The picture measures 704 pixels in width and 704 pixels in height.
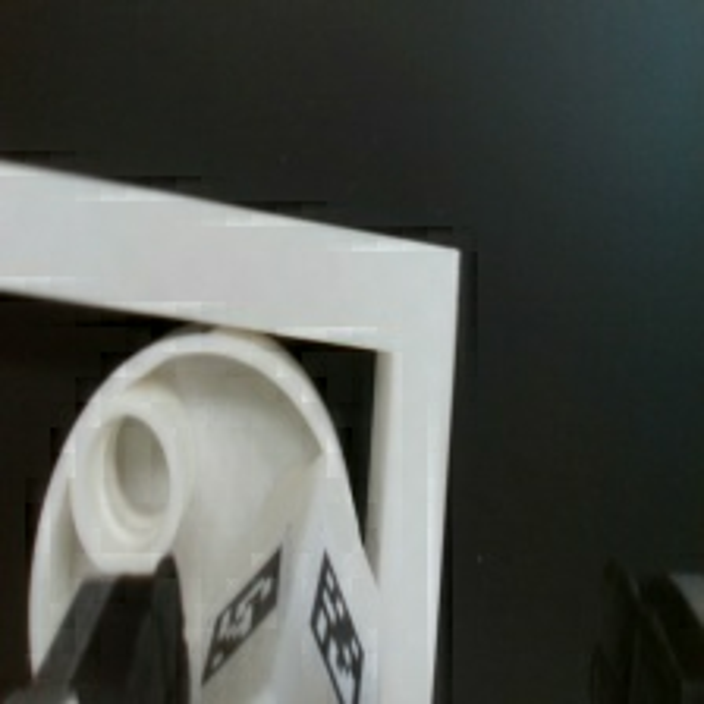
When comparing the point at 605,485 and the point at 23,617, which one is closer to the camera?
the point at 23,617

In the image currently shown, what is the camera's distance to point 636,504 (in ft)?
0.668

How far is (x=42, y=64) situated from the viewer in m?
0.164

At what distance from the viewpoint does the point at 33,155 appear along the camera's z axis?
0.165 metres

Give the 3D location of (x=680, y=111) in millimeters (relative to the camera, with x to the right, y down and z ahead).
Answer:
(127, -52, 196)

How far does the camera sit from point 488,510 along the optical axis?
0.195m

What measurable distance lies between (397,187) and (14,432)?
0.141m

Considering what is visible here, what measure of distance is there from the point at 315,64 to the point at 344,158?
0.068ft

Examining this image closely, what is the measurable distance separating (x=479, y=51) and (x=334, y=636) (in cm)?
12.9

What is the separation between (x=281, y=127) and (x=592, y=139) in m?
0.118

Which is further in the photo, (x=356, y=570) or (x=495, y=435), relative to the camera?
(x=495, y=435)

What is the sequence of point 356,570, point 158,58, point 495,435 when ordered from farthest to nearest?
point 495,435 → point 158,58 → point 356,570

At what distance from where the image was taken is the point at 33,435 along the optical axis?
0.170 metres

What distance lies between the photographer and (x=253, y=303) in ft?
0.488

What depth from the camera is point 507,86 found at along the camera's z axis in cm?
18.6

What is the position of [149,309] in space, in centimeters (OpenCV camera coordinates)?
(-6.0, -0.6, 14.5)

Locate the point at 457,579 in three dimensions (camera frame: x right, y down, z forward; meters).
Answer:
(0.039, 0.051, 0.195)

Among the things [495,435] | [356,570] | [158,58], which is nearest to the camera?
[356,570]

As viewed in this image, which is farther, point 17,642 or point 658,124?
point 658,124

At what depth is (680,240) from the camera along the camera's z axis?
0.199 meters

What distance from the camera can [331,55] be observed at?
17.6 centimetres
